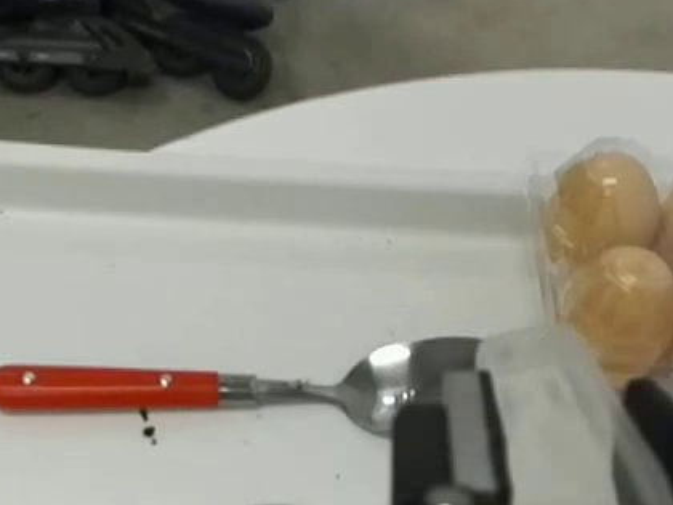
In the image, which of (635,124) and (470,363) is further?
(635,124)

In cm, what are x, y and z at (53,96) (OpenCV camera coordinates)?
(-37.0, -20.2, 155.5)

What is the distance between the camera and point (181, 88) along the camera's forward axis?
5.175 ft

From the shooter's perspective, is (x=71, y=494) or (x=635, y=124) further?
(x=635, y=124)

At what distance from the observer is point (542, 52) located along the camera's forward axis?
170.2cm

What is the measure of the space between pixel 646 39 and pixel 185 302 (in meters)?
1.41

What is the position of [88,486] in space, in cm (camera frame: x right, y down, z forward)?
(-8.9, 8.5, 42.0)

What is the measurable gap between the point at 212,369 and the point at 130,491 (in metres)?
0.06

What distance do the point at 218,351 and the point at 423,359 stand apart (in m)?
0.08

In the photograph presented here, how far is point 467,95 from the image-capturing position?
1.878 ft

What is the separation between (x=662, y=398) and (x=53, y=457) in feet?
1.00

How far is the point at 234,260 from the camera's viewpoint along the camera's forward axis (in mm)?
491

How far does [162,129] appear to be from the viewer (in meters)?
1.52

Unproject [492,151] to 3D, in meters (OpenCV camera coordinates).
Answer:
(0.072, -0.046, 0.549)

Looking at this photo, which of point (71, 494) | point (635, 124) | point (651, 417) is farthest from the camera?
point (635, 124)

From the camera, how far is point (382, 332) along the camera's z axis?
1.558 ft

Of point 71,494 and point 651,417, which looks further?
point 71,494

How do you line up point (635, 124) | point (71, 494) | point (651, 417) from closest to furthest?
point (651, 417) → point (71, 494) → point (635, 124)

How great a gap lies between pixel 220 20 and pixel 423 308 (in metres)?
1.08

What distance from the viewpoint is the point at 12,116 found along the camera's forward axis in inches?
60.14

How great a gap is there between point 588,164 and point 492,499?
0.34 m

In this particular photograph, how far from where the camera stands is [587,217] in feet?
1.47

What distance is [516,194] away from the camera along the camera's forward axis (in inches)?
19.91
